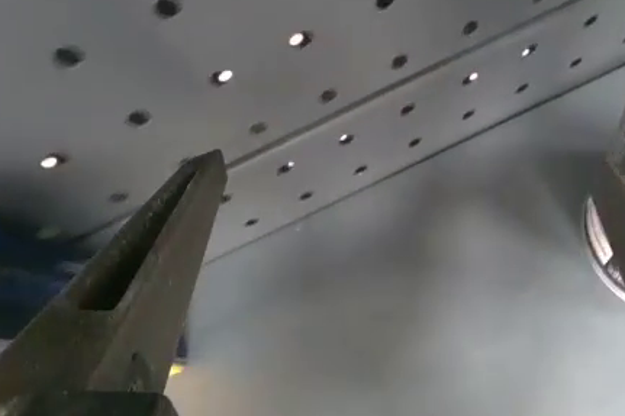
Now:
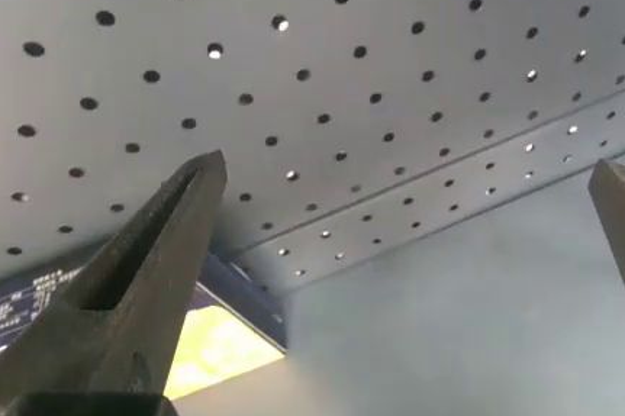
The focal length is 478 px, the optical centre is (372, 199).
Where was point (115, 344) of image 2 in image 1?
on the gripper
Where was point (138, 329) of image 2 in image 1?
on the gripper
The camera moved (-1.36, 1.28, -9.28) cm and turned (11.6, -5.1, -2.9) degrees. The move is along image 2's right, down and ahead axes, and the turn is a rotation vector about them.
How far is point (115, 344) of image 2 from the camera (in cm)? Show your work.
Same point in image 1: it moves with the camera, so can't triangulate
Depth by eye ≈ 7.4 cm
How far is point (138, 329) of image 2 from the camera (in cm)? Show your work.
Same point in image 1: it moves with the camera, so can't triangulate
Depth by eye ≈ 8.2 cm
